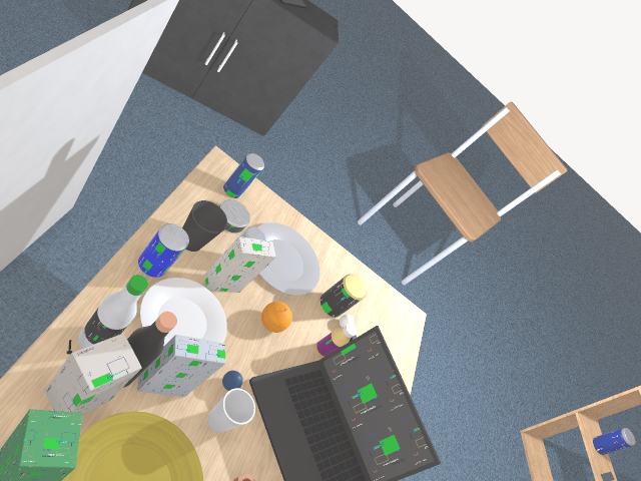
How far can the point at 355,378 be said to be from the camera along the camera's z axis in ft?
4.11

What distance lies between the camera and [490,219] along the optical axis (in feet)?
8.80

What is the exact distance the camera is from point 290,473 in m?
1.12

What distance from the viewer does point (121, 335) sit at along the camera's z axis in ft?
2.94

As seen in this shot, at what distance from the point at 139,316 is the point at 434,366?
1.76 m

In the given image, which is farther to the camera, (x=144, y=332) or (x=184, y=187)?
(x=184, y=187)

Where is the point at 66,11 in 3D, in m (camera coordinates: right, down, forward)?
(-1.109, -1.000, 2.389)

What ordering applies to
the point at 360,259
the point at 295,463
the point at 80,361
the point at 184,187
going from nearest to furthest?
the point at 80,361 → the point at 295,463 → the point at 184,187 → the point at 360,259

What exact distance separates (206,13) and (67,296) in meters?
1.27

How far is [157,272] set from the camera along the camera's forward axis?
3.829 ft

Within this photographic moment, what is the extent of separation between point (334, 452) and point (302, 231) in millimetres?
610

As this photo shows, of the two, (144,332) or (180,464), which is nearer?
(144,332)

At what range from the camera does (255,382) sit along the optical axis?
118.3 cm

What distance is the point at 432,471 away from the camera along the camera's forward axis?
2210 mm

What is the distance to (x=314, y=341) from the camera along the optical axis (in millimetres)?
1363

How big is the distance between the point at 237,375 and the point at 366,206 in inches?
75.44

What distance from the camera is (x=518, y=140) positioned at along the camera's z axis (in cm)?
261.6

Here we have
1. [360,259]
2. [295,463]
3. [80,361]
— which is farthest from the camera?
[360,259]

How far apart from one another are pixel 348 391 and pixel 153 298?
486mm

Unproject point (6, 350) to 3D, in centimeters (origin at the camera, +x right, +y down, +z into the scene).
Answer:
(-87.5, 30.6, 152.3)

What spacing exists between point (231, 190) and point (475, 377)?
180.7cm

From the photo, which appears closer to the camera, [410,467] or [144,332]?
[144,332]

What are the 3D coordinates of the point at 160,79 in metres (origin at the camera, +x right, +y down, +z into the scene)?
(-0.727, -0.732, 2.489)
